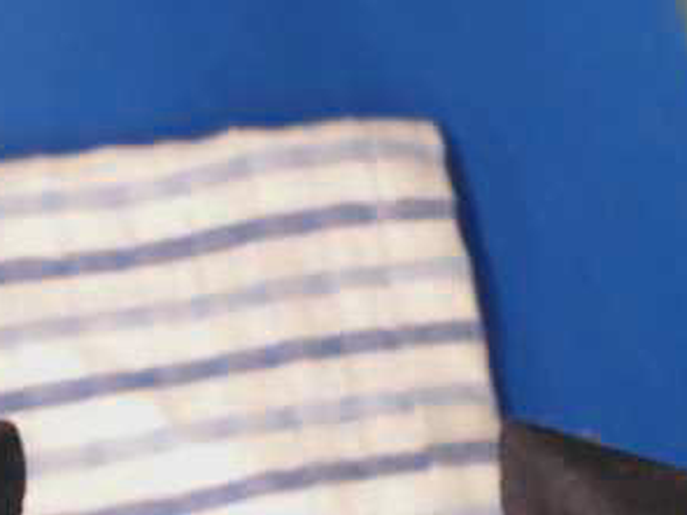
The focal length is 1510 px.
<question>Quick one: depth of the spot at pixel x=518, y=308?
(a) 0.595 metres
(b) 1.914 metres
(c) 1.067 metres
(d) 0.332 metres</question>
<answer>d</answer>
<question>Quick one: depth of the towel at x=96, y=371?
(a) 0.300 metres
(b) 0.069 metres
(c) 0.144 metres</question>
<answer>a</answer>
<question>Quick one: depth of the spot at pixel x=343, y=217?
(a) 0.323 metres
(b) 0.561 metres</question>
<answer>a</answer>
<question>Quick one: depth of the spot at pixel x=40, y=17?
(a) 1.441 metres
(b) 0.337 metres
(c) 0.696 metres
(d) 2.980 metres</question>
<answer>b</answer>
